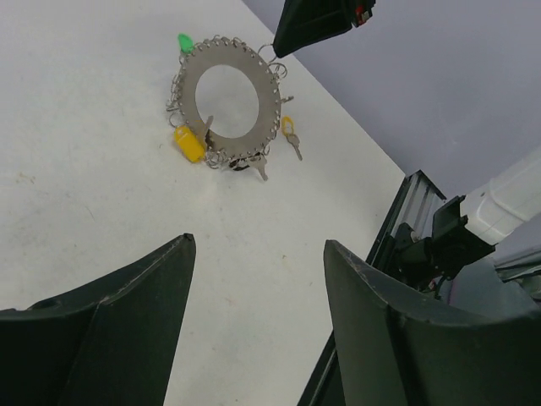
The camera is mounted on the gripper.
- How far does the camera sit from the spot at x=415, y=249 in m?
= 0.515
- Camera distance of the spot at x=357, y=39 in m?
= 0.683
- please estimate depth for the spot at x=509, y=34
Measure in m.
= 0.564
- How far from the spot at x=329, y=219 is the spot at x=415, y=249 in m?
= 0.143
